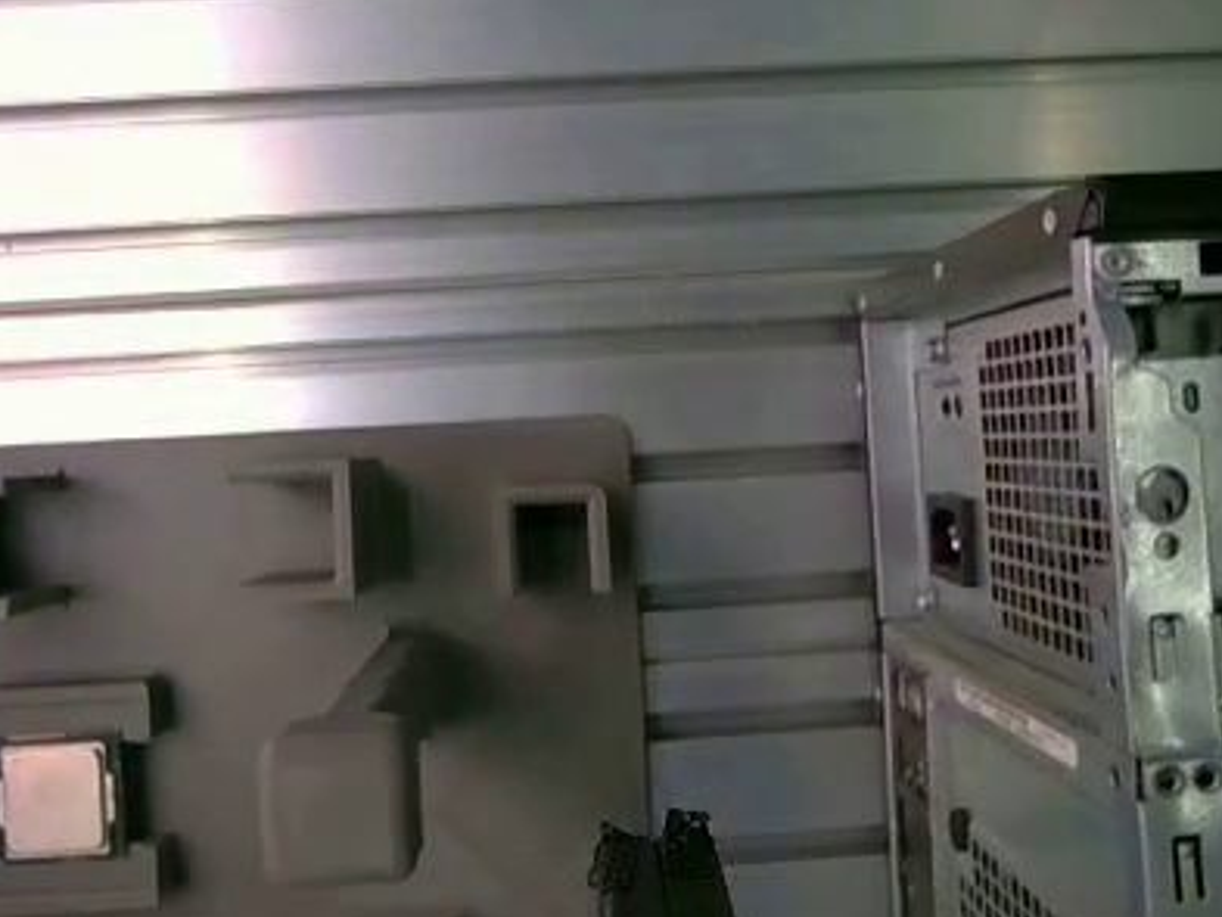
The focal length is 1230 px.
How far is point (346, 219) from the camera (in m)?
0.383
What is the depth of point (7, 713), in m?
0.359
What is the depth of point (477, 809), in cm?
37.1
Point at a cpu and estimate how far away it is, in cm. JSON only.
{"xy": [63, 803], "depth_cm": 35.4}
